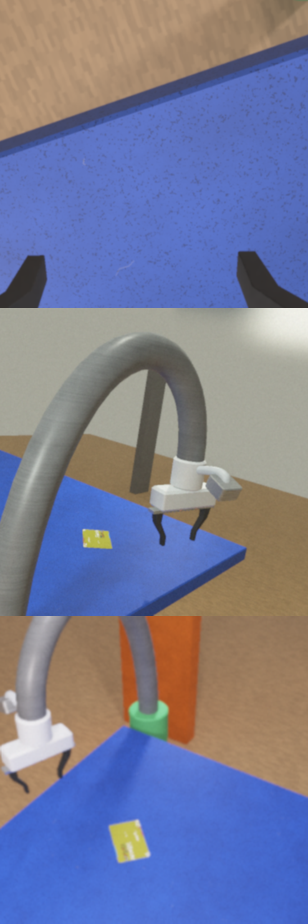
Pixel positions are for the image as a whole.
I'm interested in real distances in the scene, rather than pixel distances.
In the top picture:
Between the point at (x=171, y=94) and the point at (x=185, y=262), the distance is 0.080m.
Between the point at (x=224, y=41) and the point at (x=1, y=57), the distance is 0.509m.
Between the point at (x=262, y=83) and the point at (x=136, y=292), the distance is 0.113m.
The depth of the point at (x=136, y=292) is 0.204m.
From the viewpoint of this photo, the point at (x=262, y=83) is 0.170m away.
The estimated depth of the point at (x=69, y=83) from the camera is 0.977m.
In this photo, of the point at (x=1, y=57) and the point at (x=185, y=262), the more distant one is the point at (x=1, y=57).
